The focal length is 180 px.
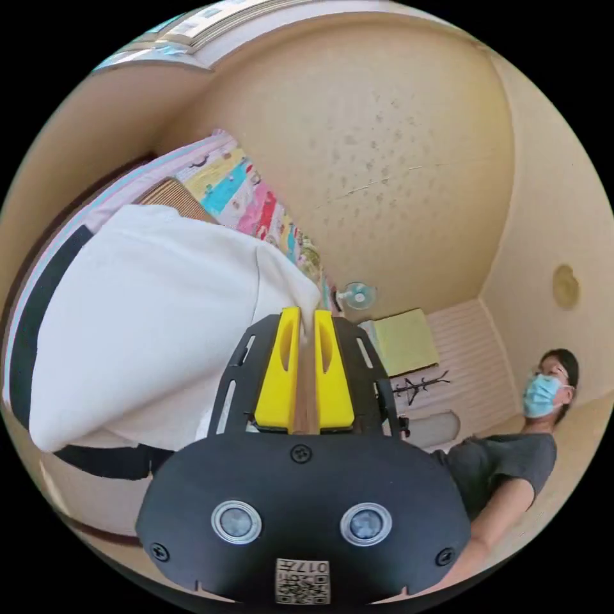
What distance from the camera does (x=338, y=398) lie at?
0.070 meters

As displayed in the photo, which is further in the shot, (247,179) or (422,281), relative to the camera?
(422,281)

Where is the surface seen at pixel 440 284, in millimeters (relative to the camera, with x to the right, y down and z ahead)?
(1920, -443, 2231)

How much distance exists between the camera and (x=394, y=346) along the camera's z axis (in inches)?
106.37

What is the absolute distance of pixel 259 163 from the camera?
3.345 feet

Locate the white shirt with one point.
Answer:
[154, 333]

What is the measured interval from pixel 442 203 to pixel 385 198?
0.609 meters

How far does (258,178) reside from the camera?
3.463 feet

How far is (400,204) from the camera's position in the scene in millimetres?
1346

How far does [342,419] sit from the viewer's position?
62mm

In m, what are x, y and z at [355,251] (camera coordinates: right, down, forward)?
(0.481, -0.672, 1.806)

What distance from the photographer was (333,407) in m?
0.066

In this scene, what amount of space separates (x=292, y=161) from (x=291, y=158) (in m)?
0.026

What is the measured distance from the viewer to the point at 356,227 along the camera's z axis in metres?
1.572

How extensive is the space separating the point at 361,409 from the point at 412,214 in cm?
193.7

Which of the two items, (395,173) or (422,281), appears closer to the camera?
(395,173)

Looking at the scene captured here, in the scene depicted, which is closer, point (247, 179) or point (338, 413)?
point (338, 413)

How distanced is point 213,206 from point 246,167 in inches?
23.62
